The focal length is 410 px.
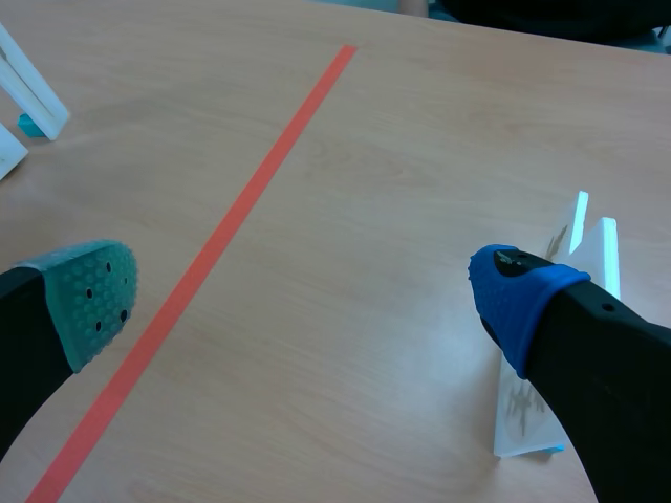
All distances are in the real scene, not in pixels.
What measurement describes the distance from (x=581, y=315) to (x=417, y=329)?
0.256m

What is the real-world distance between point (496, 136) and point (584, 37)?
31.7 centimetres

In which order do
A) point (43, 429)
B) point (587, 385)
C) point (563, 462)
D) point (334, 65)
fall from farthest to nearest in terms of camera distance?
point (334, 65)
point (43, 429)
point (563, 462)
point (587, 385)

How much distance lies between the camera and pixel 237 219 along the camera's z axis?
39.6cm

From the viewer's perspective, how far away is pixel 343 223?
0.388m

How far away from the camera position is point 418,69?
51.4 cm

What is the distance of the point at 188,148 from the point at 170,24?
0.280 m

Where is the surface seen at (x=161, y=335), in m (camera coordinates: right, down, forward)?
(-0.147, 0.070, 0.333)

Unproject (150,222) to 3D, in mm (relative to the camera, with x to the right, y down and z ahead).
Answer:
(-186, -26, 397)

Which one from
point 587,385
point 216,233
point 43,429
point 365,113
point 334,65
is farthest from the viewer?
point 334,65

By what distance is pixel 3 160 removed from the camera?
0.418m

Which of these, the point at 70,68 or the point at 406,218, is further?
the point at 70,68

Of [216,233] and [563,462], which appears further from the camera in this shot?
[216,233]

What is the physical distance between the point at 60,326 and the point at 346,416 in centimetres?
24.3

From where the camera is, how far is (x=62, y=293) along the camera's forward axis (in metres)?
0.083

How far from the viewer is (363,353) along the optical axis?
319 millimetres

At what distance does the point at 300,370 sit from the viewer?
1.030 feet

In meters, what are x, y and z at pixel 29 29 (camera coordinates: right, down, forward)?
(-0.472, -0.332, 0.612)

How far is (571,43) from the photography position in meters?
0.528

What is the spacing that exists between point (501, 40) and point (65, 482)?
25.60 inches

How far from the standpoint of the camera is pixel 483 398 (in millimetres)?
297

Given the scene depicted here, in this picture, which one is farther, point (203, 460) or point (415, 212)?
point (415, 212)

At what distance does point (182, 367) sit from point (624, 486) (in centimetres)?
30.9
